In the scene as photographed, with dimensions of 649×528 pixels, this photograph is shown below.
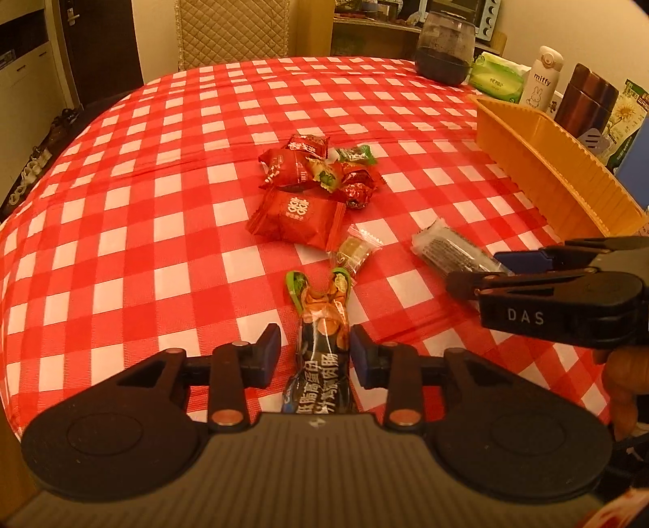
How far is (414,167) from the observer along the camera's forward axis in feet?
1.022

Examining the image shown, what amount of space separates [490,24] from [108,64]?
301.5 centimetres

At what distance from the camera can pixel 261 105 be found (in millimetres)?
384

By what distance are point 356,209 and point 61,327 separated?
0.879 ft

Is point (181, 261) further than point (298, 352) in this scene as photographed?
Yes

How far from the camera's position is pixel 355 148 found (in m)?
0.300

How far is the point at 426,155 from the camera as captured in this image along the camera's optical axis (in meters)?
0.329

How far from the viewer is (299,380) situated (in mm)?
137

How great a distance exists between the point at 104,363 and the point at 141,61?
1416 millimetres

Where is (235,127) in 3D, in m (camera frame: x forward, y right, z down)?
(0.340, -0.099, -0.158)

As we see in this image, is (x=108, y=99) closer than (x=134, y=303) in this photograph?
No

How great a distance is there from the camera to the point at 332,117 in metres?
0.372

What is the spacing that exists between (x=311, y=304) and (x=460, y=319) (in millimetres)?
117

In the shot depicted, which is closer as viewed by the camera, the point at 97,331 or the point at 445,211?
the point at 97,331

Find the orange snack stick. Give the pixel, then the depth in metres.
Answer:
[322,325], 0.150 metres

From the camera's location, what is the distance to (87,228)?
0.227 metres

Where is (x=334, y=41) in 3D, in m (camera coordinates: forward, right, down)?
(1.172, 0.088, -1.017)

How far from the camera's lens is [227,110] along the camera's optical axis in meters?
0.374
